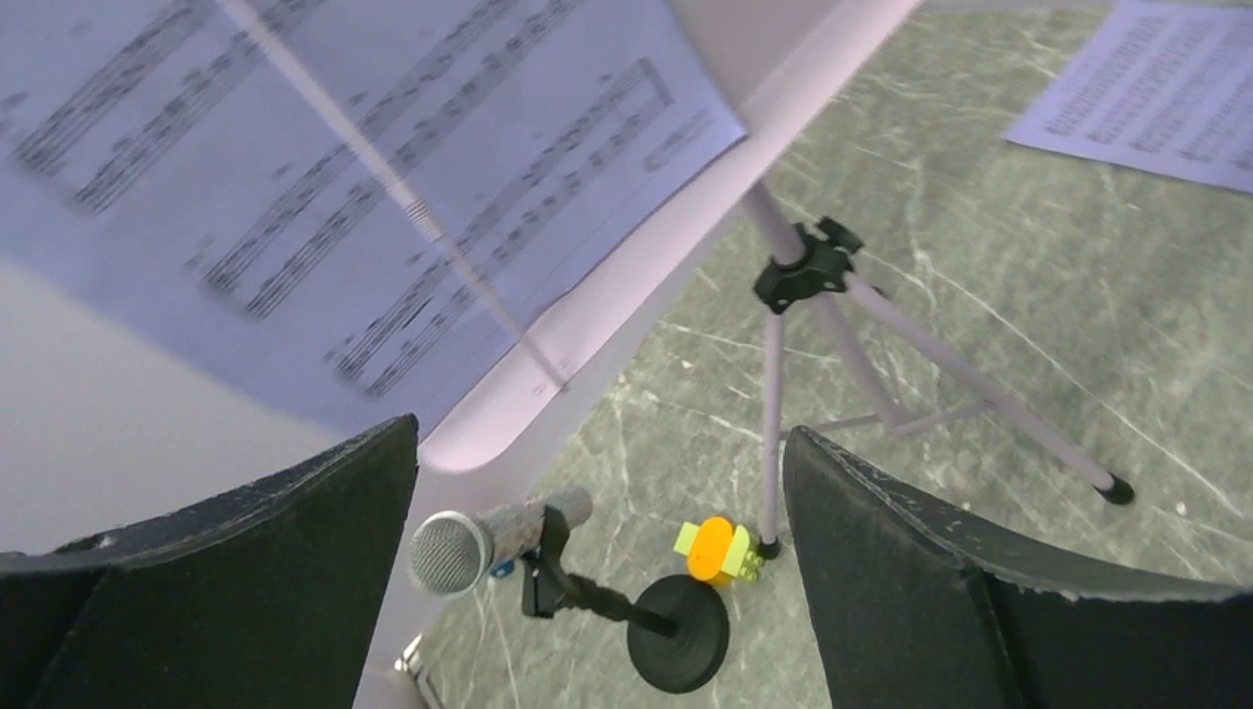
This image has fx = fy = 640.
Q: If the sheet-music page at pixel (197, 207) were pushed sideways toward the image's nearest edge, would it go left or right?
A) right B) left
A: B) left
Q: To correct an aim that landed on the small orange-and-yellow-green block at pixel (715, 542) when the sheet-music page at pixel (197, 207) was the target, which way in the image should it move, left or right?
A) right B) left
A: B) left
Q: If the camera moved only as far as the small orange-and-yellow-green block at pixel (715, 542) is away, would it still fall short of the sheet-music page at pixel (197, 207)?
A) yes B) no
A: B) no
Q: Suppose a depth-based mist overlay is applied to the picture. Which of the sheet-music page at pixel (197, 207) or the small orange-and-yellow-green block at pixel (715, 542) would be hidden more by the mist?
A) the small orange-and-yellow-green block B) the sheet-music page
A: A) the small orange-and-yellow-green block
